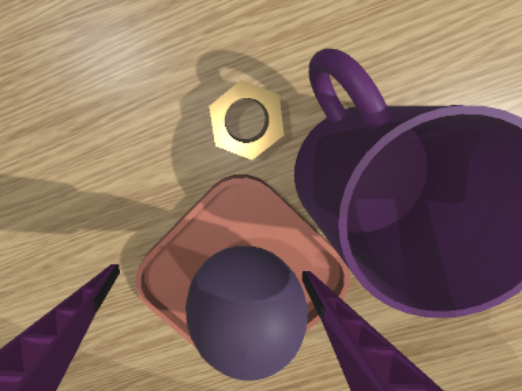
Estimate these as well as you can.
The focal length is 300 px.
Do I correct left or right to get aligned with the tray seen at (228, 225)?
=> right
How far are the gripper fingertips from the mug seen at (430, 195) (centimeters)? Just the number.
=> 14
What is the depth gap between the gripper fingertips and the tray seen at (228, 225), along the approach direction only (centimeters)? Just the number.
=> 5
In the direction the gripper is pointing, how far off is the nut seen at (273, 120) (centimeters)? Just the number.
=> 3
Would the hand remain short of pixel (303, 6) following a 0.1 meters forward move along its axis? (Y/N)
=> N
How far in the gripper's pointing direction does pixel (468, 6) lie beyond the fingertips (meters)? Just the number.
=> 0.04
